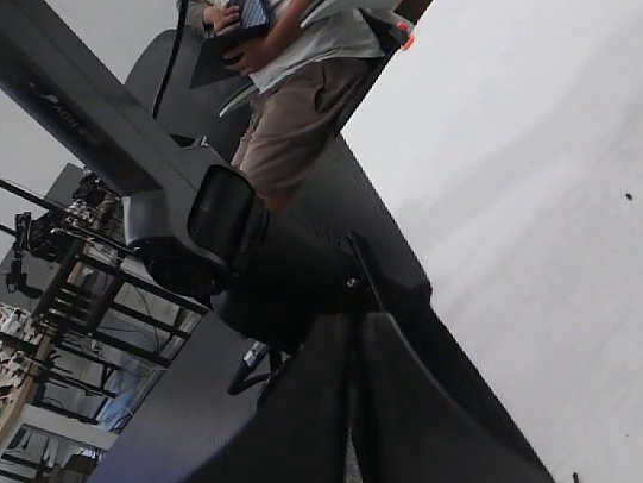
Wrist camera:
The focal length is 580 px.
nearer to lens (pixel (562,242) / pixel (272,54)): pixel (562,242)
measured depth of pixel (427,344): 36.4 centimetres
distance from pixel (272,54) to pixel (497,330): 118.9 centimetres
estimated depth of pixel (497,330): 32.3 centimetres
sensor-to-pixel (56,194) distance: 275.2 centimetres
camera depth of pixel (418,400): 8.8 centimetres
measured depth of pixel (568,303): 29.0 centimetres
